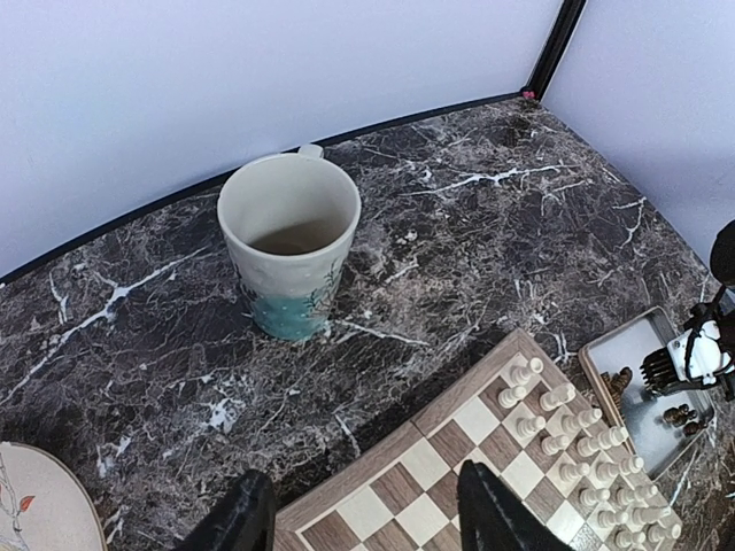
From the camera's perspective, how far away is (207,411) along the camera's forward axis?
29.6 cm

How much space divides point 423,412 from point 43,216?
0.439 metres

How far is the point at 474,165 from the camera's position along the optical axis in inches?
20.01

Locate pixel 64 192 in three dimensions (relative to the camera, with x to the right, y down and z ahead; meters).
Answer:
(-0.317, -0.092, 0.339)

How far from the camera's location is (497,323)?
37.7cm

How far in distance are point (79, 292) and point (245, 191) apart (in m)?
0.229

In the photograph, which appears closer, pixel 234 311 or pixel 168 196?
pixel 234 311

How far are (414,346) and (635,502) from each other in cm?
26.7

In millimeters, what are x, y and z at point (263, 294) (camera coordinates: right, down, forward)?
(-64, 12, 265)

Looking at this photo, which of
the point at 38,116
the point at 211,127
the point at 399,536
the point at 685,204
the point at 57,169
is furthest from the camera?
the point at 685,204

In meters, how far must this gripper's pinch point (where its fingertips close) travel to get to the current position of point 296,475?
0.217

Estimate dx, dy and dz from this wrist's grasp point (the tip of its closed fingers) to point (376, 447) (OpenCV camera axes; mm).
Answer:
(11, 72, 181)

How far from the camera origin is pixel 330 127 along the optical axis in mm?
514

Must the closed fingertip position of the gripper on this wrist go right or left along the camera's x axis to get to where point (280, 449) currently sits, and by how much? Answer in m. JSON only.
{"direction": "left", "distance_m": 0.063}

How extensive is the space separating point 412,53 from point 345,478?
515 mm

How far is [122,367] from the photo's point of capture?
30.3 centimetres

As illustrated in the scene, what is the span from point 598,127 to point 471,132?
0.327 metres

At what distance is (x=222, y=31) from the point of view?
1.054 feet

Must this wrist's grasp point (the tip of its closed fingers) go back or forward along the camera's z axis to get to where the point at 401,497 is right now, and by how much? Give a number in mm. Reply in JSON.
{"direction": "forward", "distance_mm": 162}

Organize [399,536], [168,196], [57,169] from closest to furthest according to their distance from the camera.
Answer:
[399,536] → [57,169] → [168,196]

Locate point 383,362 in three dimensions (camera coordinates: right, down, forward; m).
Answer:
(0.022, 0.075, 0.341)

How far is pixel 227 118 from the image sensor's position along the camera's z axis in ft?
1.346

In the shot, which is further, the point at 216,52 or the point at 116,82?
the point at 216,52

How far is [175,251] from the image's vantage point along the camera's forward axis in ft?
1.231

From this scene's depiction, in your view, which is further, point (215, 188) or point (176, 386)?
point (215, 188)

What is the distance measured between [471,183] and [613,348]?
27.0 cm

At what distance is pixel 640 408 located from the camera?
0.337 meters
